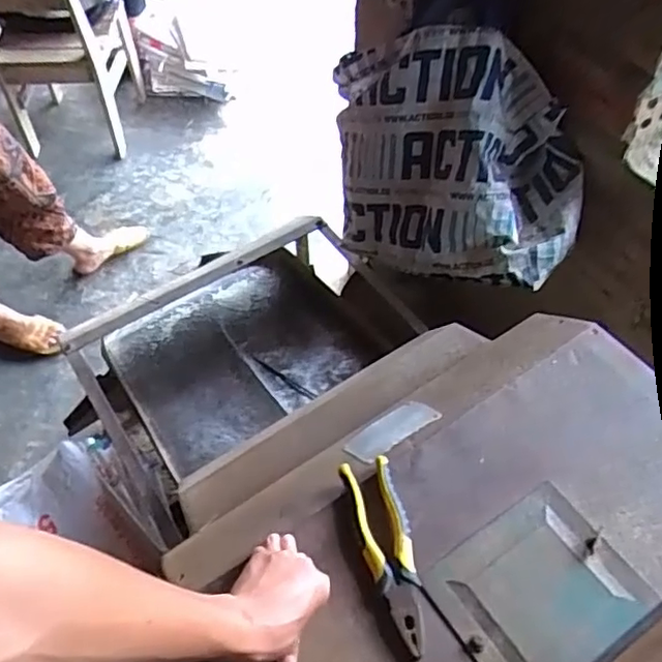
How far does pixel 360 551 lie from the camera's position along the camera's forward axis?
0.641 metres

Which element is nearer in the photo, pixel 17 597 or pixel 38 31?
pixel 17 597

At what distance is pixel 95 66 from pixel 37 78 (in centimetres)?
18.9

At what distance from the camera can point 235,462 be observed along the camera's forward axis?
34.33 inches

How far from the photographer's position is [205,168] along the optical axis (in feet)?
7.261

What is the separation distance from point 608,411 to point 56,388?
1.359m

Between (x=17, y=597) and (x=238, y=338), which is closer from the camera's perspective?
(x=17, y=597)

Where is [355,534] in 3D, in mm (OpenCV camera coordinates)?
(25, 209, 651)

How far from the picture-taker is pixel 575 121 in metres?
0.991

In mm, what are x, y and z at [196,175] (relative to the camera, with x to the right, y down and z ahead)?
(-476, -549, 2231)

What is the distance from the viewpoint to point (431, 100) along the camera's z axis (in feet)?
3.369

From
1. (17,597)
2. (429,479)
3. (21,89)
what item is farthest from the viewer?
(21,89)

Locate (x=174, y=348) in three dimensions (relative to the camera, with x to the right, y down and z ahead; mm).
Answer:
(-337, 37, 1359)

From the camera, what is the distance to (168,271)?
187.0 cm

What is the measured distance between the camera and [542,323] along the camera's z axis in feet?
2.849

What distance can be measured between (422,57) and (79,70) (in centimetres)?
152.0

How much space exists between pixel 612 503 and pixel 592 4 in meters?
0.678

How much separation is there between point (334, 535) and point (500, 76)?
0.745 metres

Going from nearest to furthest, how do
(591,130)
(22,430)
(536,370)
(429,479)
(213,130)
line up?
(429,479), (536,370), (591,130), (22,430), (213,130)

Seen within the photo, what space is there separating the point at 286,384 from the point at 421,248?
37.8cm

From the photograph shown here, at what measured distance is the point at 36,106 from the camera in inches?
95.40

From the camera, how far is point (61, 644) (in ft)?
1.055
